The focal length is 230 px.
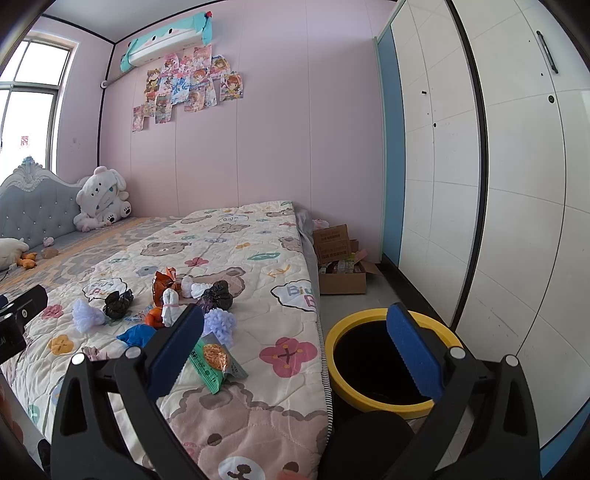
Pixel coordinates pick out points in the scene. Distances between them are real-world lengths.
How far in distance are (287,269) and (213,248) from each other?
1.228 ft

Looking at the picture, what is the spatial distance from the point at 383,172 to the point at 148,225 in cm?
194.3

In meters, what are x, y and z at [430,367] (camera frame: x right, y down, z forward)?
(0.050, 0.048, 0.064)

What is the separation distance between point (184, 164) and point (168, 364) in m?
2.070

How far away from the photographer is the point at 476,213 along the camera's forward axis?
0.674 meters

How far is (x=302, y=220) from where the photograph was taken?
1341mm

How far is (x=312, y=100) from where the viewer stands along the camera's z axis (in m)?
1.581

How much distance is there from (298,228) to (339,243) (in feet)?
1.881

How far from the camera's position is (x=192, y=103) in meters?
1.599

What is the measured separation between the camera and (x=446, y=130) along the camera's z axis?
80.5cm

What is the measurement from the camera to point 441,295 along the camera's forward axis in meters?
0.922

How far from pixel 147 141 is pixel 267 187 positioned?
1.325 m

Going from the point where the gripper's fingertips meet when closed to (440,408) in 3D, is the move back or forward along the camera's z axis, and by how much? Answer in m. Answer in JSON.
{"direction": "back", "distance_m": 0.089}

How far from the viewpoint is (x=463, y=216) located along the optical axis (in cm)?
76.4

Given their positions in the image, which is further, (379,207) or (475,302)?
(379,207)

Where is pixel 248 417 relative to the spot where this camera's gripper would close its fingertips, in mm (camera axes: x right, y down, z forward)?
(-55, 164, 64)

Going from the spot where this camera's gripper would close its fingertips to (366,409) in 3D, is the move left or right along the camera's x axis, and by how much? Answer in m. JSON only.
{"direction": "right", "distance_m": 0.094}

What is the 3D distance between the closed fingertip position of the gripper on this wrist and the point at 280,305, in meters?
0.346

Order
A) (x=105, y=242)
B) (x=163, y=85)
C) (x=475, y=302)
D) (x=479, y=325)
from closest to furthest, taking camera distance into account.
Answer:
(x=479, y=325), (x=475, y=302), (x=105, y=242), (x=163, y=85)

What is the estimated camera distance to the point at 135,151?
1729 mm

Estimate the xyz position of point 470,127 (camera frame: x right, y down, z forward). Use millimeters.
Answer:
(699, -452, 625)

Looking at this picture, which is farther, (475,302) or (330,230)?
(330,230)

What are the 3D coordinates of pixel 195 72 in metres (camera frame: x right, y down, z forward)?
(-0.922, -1.528, 1.508)

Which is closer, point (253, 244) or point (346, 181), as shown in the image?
point (253, 244)

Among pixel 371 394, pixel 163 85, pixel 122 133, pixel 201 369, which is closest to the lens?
pixel 201 369

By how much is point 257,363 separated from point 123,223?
6.646ft

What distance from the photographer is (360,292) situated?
1.576 metres
